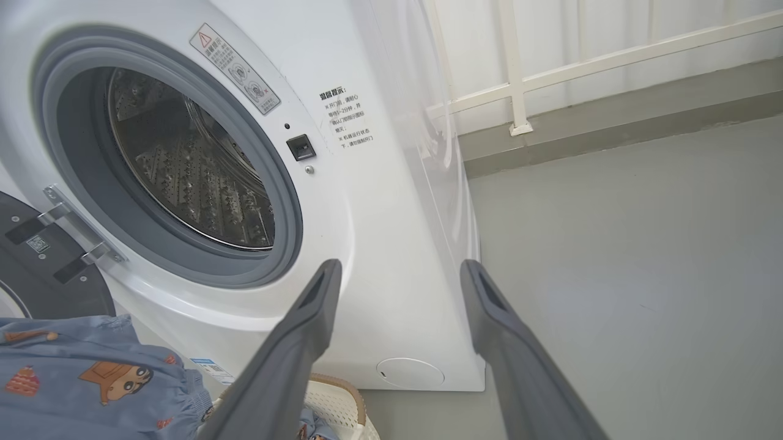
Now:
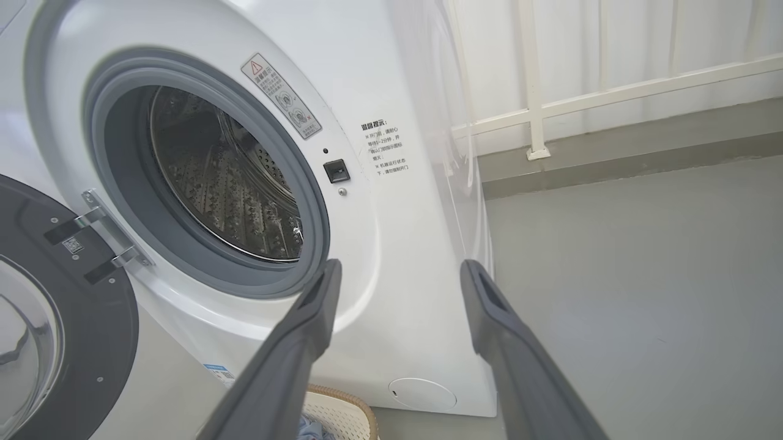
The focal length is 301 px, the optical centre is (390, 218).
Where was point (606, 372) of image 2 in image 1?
[591, 341]
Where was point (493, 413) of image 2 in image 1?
[481, 387]
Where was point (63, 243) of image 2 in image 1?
[28, 242]
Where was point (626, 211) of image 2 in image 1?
[609, 182]
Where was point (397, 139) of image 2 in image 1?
[359, 108]
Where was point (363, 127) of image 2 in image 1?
[322, 96]
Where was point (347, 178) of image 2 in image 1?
[313, 155]
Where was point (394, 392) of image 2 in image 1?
[382, 373]
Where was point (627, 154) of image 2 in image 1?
[609, 125]
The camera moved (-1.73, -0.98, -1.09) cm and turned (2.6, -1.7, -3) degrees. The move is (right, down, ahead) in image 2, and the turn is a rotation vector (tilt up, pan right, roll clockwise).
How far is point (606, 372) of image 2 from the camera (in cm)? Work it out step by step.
In image 1: (591, 341)
Lens distortion: small
Corrected for the turn = (591, 341) rotated by (-2.6, 1.7, 3) degrees = (601, 371)
Disparity in x = 601 − 606 = -5 px, too small to triangulate
Depth by eye ≈ 43.4 cm
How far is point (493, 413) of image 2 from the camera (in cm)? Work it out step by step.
In image 1: (481, 387)
Lens distortion: small
Corrected for the turn = (481, 387) rotated by (-2.6, 1.7, 3) degrees = (484, 412)
Disparity in x = 484 − 493 = -9 px, too small to triangulate
Depth by eye ≈ 41.1 cm
